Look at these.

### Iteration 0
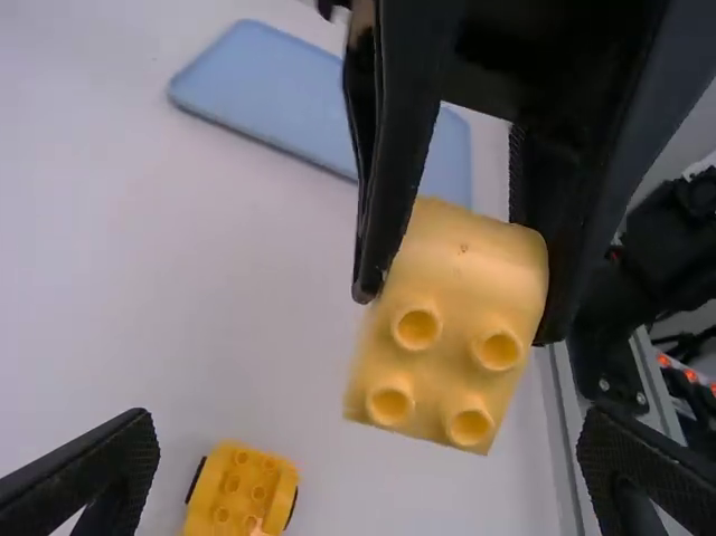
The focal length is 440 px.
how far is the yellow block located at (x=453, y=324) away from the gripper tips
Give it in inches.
1.3in

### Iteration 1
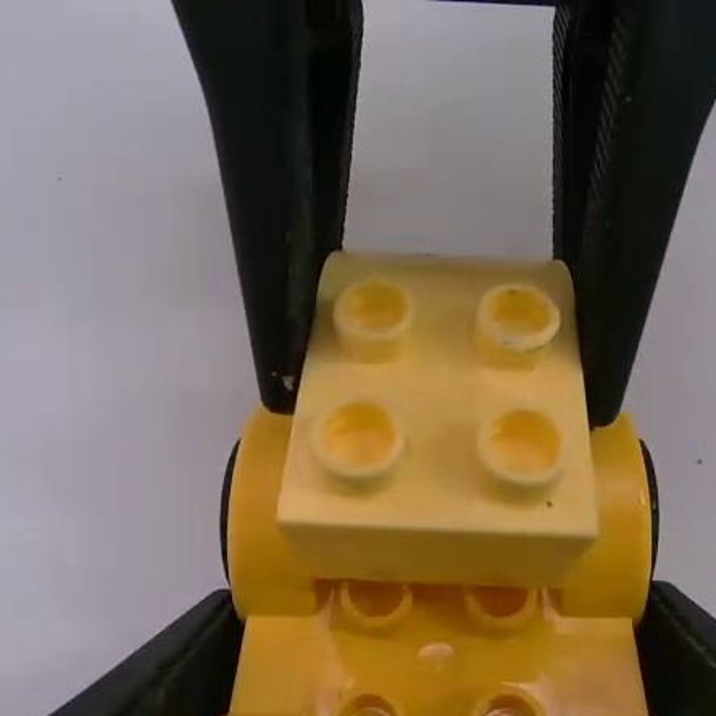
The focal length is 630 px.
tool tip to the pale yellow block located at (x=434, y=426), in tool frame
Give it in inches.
0.0in left, 1.5in up, 0.3in back

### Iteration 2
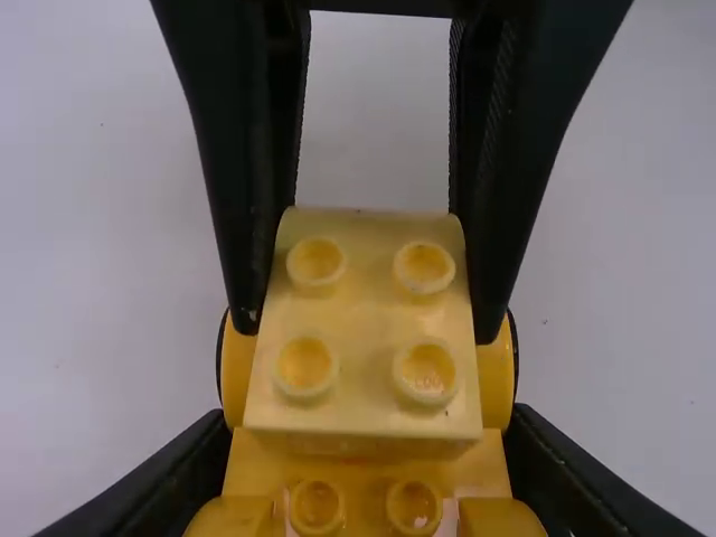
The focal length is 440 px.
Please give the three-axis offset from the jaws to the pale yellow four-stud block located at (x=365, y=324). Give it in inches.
0.0in left, 1.3in up, 0.4in back

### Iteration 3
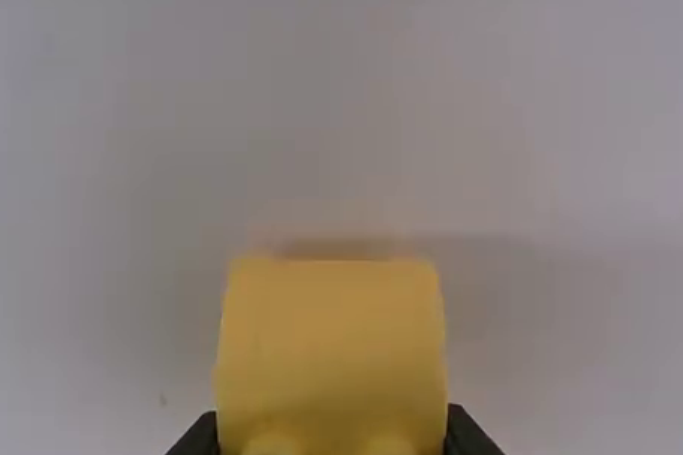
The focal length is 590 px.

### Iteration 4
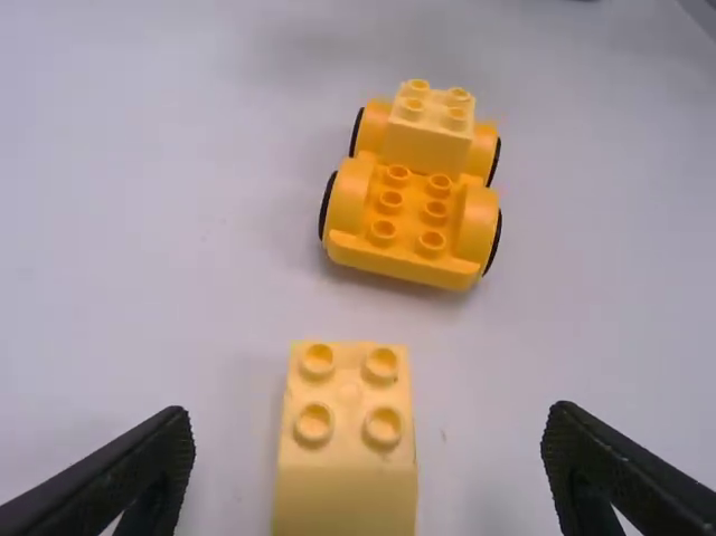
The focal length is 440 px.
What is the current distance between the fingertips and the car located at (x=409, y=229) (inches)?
3.0in

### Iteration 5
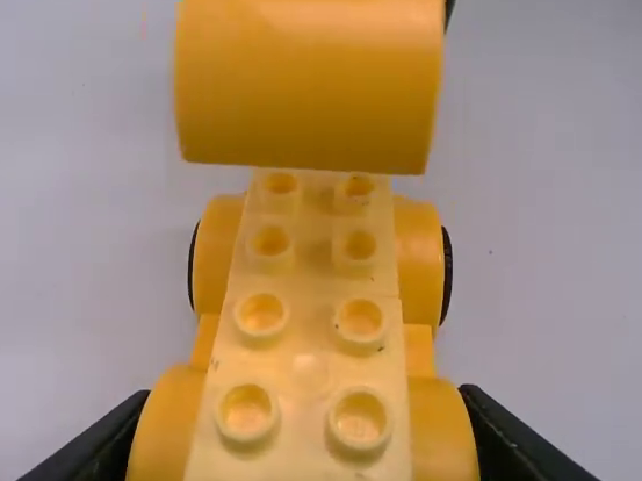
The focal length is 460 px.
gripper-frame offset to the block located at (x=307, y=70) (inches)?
0.0in left, 2.7in up, 0.5in back
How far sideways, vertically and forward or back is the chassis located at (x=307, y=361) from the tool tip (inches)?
0.0in left, 0.9in up, 0.4in back
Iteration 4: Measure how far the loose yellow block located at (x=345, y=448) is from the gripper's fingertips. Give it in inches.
0.4in
